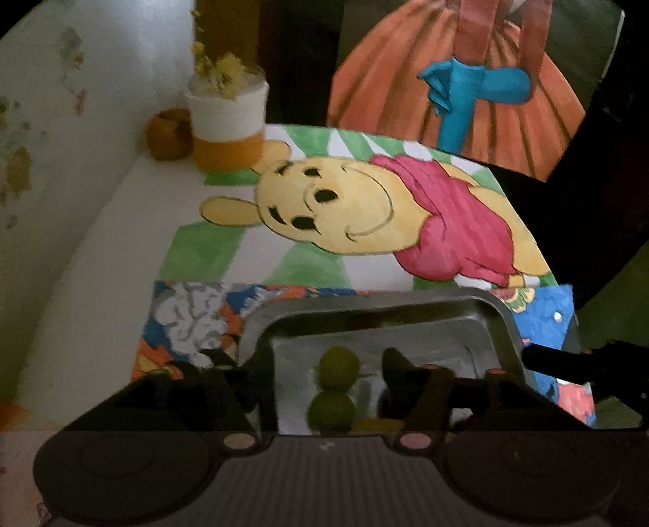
<question>If the photo were rotated 90 degrees clockwise, would the Pooh drawing appear above or below the green round fruit located at (339, 363)?</question>
<answer>Below</answer>
<question>Moving the Pooh drawing away from the photo's centre by pushing: which side is the pusher on, right or left?</question>
<answer>Left</answer>
